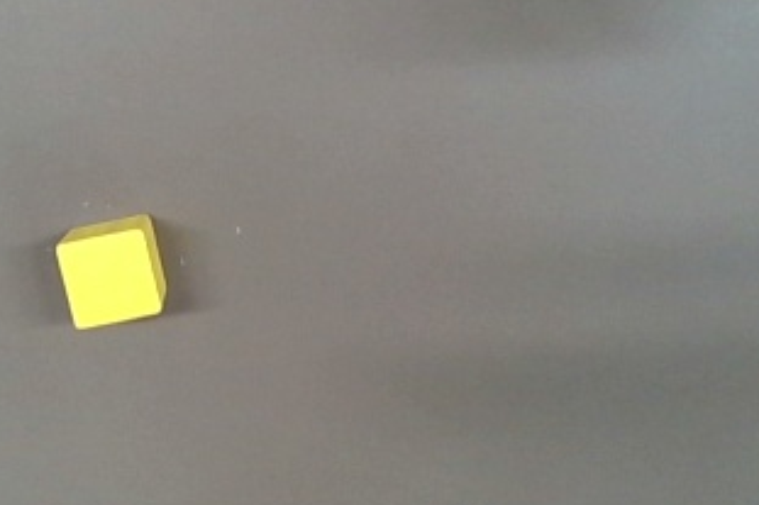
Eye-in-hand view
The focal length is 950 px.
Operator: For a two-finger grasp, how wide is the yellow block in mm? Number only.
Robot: 53
